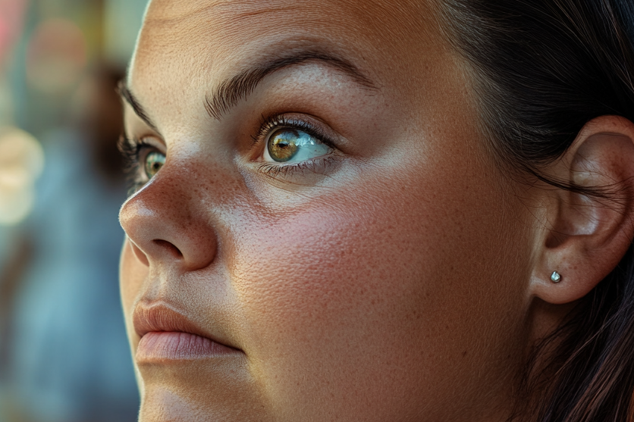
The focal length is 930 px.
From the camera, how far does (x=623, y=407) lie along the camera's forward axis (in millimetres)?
1176

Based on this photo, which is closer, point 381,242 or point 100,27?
point 381,242

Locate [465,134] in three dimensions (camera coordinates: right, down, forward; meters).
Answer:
(0.18, -0.10, 1.19)

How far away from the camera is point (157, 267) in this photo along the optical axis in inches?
45.3

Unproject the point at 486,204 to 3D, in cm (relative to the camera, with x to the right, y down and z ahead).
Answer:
(21, -1, 118)

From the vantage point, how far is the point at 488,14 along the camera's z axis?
1218 millimetres

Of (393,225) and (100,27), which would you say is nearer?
(393,225)

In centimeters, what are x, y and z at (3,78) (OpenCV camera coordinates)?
(-523, -222, 1527)

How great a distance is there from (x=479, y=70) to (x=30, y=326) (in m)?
2.81

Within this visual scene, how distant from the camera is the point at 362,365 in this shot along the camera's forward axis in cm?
110

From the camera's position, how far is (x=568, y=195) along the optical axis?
1236mm

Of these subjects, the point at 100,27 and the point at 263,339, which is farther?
the point at 100,27

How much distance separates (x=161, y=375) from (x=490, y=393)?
0.42m

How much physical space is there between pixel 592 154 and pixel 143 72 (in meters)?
0.61

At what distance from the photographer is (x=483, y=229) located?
1175 mm

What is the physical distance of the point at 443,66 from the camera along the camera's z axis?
1.19 meters

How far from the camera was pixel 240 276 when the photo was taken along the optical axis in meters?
1.11

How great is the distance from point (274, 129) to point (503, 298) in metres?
0.36

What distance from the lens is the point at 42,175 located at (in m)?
3.86

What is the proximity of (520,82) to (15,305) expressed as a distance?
3.23m
